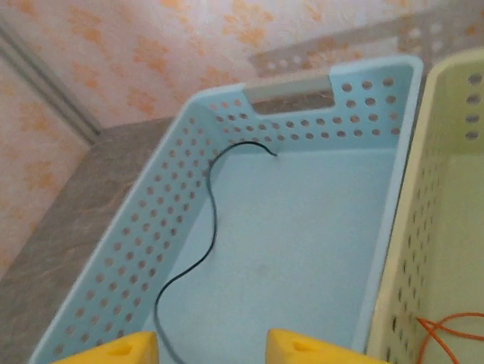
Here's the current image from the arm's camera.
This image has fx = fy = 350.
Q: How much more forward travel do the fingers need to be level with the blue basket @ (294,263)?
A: Around 0.168 metres forward.
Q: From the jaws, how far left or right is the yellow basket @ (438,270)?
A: Roughly 0.149 metres right.
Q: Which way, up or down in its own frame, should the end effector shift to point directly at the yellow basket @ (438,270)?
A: The gripper should go down.
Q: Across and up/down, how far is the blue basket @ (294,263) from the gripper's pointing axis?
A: Go 0.068 metres right and 0.088 metres down.
